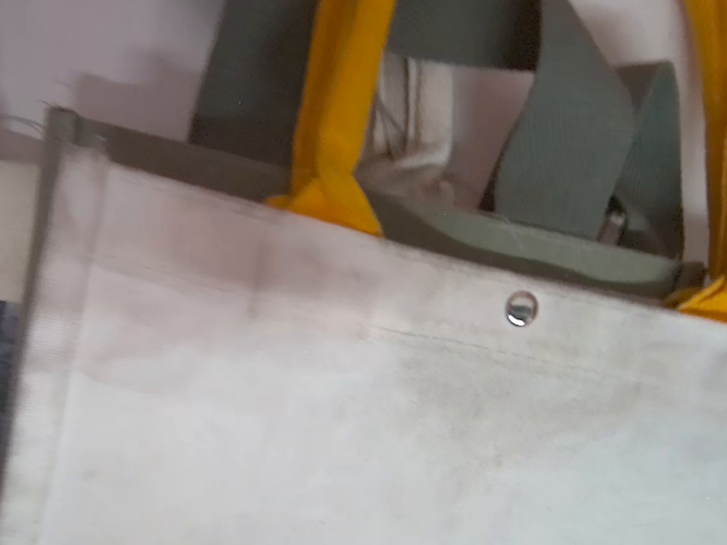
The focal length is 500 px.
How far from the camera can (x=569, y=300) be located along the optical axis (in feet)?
0.578

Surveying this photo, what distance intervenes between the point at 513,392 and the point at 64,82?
0.197m

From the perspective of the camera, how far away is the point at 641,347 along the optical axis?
0.581ft

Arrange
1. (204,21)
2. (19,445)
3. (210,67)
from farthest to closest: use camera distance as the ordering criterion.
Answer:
(204,21) → (210,67) → (19,445)

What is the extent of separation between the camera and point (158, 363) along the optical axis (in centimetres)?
14.5

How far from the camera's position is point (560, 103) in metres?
0.184

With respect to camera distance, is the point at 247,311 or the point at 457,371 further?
the point at 457,371

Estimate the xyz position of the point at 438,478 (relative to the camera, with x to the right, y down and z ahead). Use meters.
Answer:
(0.025, 0.066, 0.169)

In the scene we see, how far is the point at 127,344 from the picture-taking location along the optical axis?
0.466 ft

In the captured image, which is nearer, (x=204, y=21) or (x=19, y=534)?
(x=19, y=534)

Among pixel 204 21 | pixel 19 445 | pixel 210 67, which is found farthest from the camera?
pixel 204 21

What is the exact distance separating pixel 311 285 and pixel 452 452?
0.234ft

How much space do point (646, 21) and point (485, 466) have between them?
0.587 feet

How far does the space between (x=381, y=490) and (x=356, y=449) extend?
16mm

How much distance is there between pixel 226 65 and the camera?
17.2 centimetres

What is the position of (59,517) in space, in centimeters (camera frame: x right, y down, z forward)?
(-9.3, 7.1, 13.6)

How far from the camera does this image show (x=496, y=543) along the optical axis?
0.567 feet

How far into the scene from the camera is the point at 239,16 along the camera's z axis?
0.172 metres

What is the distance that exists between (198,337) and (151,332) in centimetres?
1.4

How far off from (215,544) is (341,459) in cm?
4.9

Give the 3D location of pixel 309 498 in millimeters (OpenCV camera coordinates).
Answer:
(-18, 70, 159)

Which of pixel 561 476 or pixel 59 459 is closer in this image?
pixel 59 459

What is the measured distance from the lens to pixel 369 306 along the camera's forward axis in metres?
0.160
